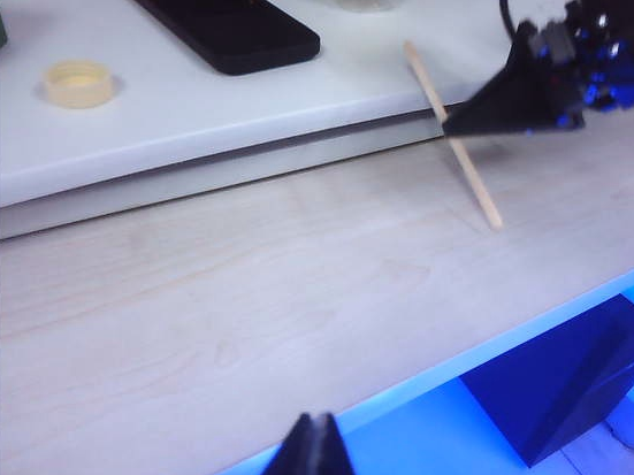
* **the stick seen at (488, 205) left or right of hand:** right
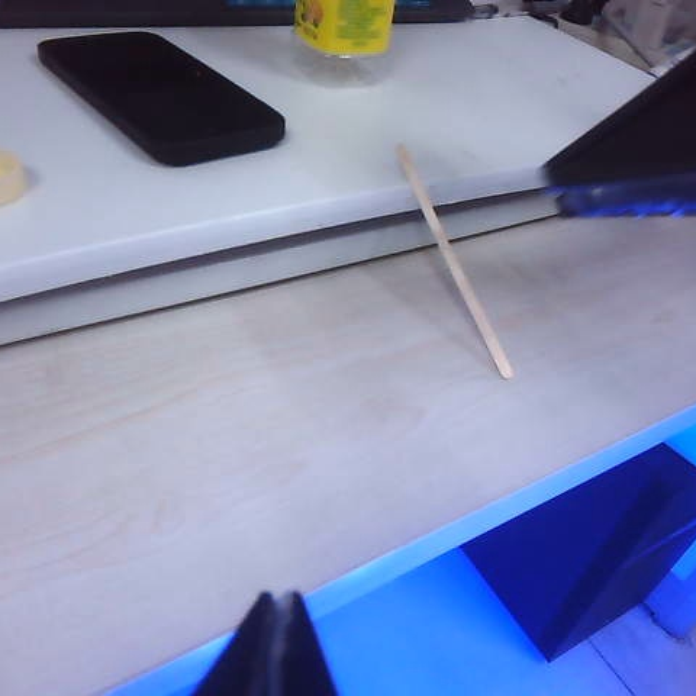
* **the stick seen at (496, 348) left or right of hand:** right
